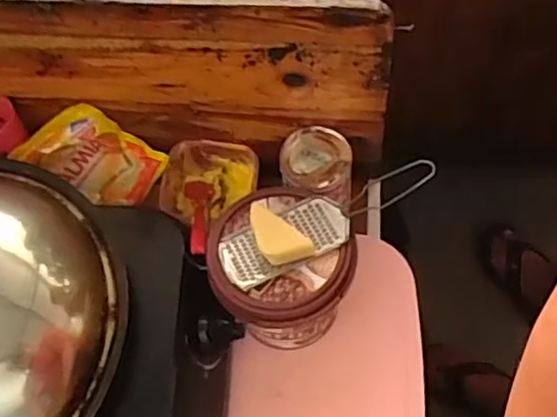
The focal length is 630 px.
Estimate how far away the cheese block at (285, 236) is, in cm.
53.8
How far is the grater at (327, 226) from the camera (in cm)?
56.1
